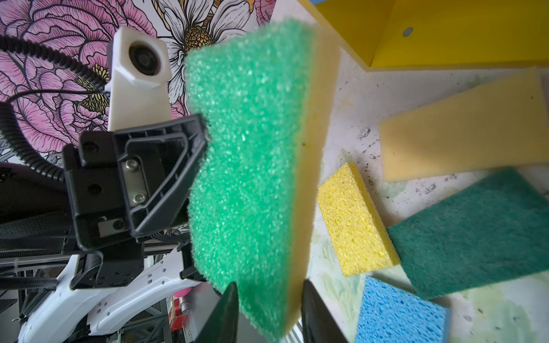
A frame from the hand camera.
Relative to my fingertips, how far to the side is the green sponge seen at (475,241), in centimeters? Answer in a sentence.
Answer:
Lining my fingers up with the green sponge seen at (475,241) takes a sideways move of 17.9 centimeters to the right.
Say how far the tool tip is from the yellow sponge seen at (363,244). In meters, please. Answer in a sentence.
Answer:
From the fingertips, the distance to the yellow sponge seen at (363,244) comes to 0.173 meters.
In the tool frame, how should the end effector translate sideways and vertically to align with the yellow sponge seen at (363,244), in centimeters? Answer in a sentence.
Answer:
To center the yellow sponge seen at (363,244) on the tool axis, the gripper moves 11.3 centimeters to the right and 7.6 centimeters down.
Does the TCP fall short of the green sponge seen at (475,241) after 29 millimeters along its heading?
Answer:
yes
